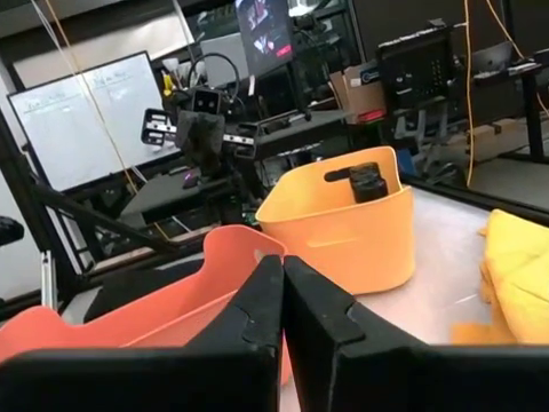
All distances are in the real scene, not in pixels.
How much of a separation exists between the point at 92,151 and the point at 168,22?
1.55 m

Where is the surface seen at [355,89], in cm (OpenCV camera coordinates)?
(51.5, -74.8, 242.6)

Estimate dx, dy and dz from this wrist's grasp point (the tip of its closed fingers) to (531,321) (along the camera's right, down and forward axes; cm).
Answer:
(17.7, 6.2, 16.2)

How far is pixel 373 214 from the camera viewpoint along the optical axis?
0.40 meters

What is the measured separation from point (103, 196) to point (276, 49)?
245.2cm

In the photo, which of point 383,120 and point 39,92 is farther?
point 39,92

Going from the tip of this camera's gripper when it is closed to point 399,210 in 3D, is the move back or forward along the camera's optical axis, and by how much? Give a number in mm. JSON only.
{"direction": "forward", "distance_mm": 293}

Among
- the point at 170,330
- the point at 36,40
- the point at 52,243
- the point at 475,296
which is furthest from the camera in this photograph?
the point at 36,40

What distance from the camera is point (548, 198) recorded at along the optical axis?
2438 mm

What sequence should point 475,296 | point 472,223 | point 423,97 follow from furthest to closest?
point 423,97 > point 472,223 > point 475,296

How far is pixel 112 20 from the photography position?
11.458ft

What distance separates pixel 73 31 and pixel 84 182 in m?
1.56

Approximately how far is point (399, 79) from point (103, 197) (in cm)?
250.4

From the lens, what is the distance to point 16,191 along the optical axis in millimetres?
656

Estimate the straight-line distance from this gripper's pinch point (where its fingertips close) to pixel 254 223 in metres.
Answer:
0.67

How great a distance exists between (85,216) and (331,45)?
10.320 feet

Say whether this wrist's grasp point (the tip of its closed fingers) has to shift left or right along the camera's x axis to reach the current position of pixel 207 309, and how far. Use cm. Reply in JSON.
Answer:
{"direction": "left", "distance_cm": 5.4}

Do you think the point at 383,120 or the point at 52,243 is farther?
the point at 383,120

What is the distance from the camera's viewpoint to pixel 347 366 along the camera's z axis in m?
0.06

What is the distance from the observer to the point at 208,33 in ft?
12.02

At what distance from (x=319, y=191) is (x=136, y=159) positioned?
2773mm

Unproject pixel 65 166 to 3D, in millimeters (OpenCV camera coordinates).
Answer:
(-1777, -337, 3029)

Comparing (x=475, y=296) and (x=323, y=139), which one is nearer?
(x=475, y=296)

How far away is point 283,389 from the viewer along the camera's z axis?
33.7 cm

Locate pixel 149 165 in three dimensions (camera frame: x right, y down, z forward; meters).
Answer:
(-1.084, -0.351, 3.139)

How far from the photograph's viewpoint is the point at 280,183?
62.9cm

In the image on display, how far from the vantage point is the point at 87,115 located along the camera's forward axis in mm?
2976
